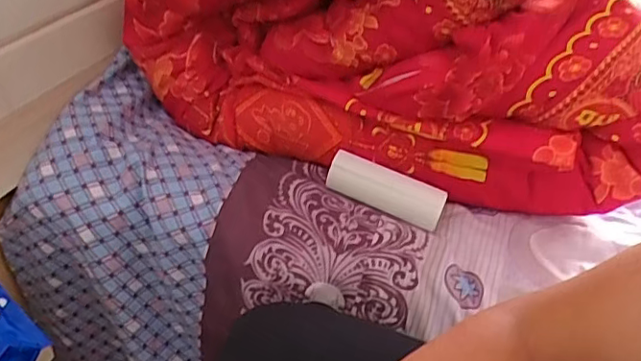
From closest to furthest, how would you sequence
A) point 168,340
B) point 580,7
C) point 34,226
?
point 580,7 < point 34,226 < point 168,340

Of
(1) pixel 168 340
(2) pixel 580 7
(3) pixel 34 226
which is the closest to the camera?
(2) pixel 580 7

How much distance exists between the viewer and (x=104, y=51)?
72.6 centimetres

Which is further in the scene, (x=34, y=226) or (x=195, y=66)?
(x=195, y=66)

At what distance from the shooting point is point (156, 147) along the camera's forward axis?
2.227 feet

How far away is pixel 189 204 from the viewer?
0.633 metres

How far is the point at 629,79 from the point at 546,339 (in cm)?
32.6

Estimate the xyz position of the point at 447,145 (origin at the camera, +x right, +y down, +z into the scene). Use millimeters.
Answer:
(141, -39, 635)

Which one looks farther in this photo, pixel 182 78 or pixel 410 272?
pixel 182 78

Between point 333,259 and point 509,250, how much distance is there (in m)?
0.195

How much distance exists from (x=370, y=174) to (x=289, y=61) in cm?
17.2

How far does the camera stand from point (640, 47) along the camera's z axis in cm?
56.3

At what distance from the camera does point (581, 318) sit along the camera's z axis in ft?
1.097

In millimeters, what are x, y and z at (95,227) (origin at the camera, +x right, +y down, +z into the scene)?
(-251, 52, 636)

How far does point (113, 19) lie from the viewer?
73.2 cm

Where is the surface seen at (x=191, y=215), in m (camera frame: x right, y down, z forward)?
(-0.142, 0.039, 0.628)

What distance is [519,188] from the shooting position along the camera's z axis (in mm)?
642

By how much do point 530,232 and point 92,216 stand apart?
0.492 metres

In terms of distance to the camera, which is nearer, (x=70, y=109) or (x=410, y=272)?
(x=410, y=272)

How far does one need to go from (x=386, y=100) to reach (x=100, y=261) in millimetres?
370

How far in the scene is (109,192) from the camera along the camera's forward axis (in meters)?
0.637

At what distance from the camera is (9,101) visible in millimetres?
631

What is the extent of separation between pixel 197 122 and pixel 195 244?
0.182m
